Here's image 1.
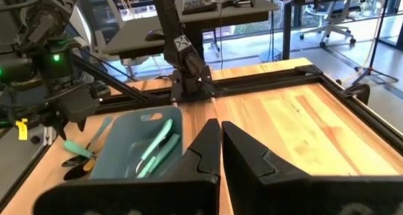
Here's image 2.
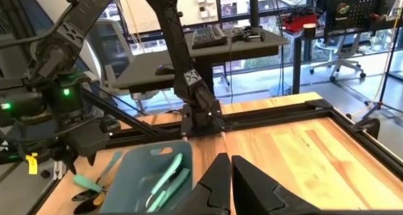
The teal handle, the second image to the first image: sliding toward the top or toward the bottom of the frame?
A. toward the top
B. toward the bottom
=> A. toward the top
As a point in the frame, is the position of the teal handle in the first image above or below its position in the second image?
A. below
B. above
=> B. above
